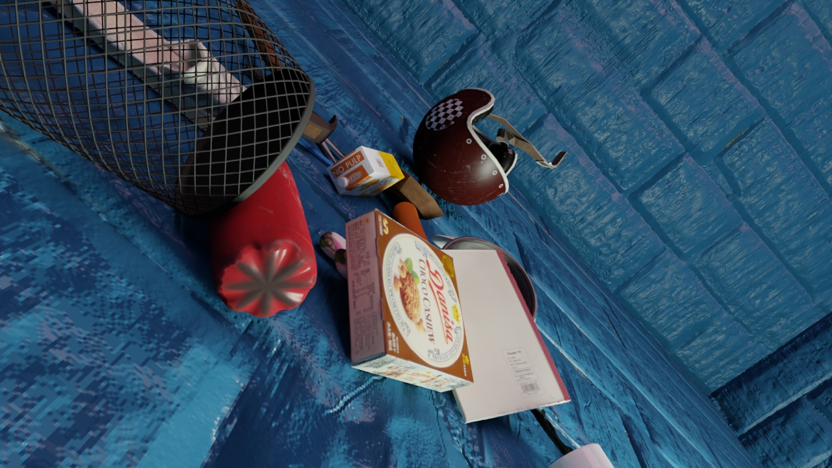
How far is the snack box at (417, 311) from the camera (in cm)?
58.0
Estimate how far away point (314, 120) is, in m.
0.876
